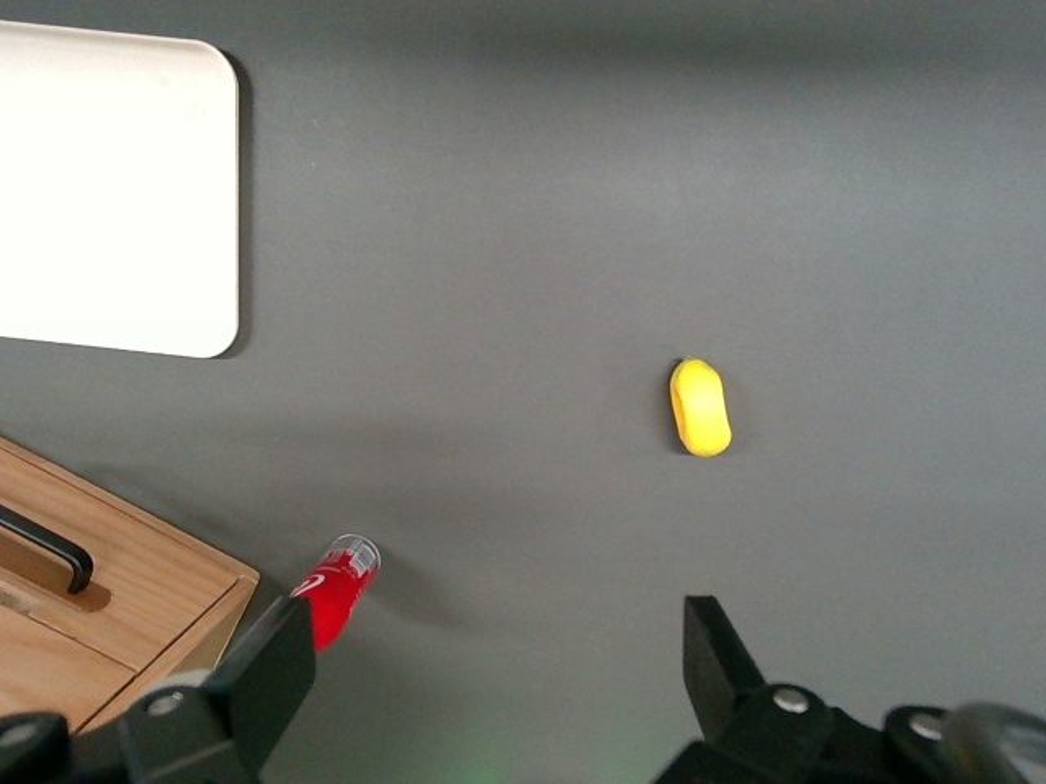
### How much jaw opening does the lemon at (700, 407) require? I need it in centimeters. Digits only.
4.6

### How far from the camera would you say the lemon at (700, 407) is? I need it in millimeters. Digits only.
519

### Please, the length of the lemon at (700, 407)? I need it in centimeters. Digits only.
8.5

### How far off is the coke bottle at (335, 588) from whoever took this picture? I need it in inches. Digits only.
20.5

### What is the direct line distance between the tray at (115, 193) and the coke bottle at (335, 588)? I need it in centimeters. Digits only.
39.5

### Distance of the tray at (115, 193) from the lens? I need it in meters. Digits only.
0.548

